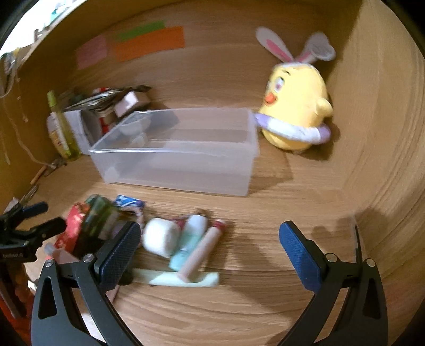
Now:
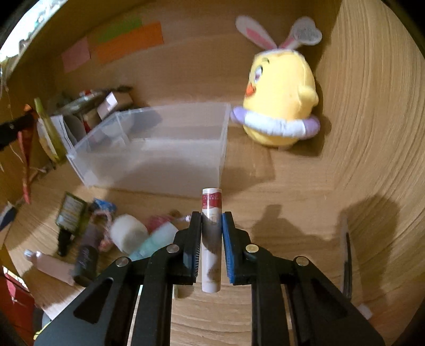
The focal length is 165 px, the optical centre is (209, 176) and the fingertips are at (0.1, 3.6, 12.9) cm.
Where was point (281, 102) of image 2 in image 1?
[300, 111]
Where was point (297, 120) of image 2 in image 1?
[312, 127]
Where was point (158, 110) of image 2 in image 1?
[180, 112]
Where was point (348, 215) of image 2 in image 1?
[356, 210]
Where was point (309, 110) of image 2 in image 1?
[322, 119]
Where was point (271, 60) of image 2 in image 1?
[291, 72]
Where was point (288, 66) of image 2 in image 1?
[306, 79]
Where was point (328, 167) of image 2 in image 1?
[337, 169]
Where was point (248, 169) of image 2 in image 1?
[268, 170]
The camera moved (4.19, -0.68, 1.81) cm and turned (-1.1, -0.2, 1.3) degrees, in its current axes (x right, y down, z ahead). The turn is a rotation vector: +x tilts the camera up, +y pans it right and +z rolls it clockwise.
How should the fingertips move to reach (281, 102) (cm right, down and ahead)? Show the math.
Same point in image 1: (300, 111)
Lens distortion: too large to triangulate
Depth by eye ≈ 20.2 cm
Right of the camera ≈ 10.3 cm
Down from the camera ≈ -10.7 cm
Offset = (right, down, depth) - fingertips = (10.3, -10.7, 20.2) - (0.1, 3.6, 12.9) = (10.2, -14.3, 7.3) cm
Would closing now pinch that exact spot? no
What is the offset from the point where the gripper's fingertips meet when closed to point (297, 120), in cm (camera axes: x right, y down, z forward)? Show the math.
Same point in image 1: (312, 127)
Lens distortion: too large to triangulate
Depth by eye ≈ 20.0 cm
Right of the camera ≈ 12.4 cm
Down from the camera ≈ -8.1 cm
Offset = (right, down, depth) - fingertips = (12.4, -8.1, 20.0) - (0.1, 3.6, 12.9) = (12.3, -11.7, 7.1) cm
Would closing now pinch that exact spot? no
